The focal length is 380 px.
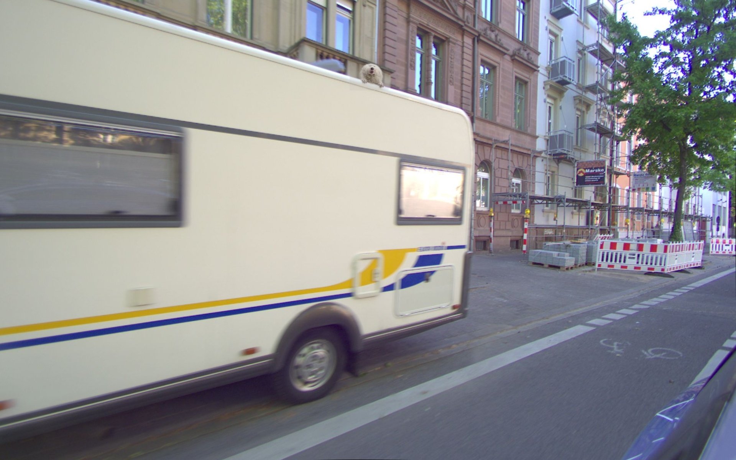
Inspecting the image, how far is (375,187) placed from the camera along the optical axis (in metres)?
3.55

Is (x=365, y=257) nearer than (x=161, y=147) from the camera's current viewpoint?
No

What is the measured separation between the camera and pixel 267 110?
2.85 meters

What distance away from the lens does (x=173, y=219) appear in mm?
2464

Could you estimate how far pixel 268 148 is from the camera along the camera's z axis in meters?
2.88

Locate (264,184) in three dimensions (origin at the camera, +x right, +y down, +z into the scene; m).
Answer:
(-0.74, -0.29, 2.85)

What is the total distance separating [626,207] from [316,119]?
1117 inches

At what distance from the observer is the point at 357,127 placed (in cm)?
337

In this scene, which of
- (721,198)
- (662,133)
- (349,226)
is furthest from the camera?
(721,198)

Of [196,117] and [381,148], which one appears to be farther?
[381,148]

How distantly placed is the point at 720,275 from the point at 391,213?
47.6ft

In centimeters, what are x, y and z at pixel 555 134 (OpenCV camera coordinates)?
(930, -423, 1840)

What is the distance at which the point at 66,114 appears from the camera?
210cm

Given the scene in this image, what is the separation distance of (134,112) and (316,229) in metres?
1.50

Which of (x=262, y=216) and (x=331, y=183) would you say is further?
(x=331, y=183)

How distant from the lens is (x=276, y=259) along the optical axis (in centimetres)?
296

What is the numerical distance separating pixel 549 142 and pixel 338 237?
1834 cm

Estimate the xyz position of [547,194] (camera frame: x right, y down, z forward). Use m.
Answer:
(7.63, -1.26, 15.72)

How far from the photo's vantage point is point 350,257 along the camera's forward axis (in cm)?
342

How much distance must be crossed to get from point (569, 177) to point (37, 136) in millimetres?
22072

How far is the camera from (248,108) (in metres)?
2.76

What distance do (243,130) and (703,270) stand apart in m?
17.6

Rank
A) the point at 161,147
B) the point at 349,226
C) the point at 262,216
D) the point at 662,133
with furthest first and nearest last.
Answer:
the point at 662,133
the point at 349,226
the point at 262,216
the point at 161,147
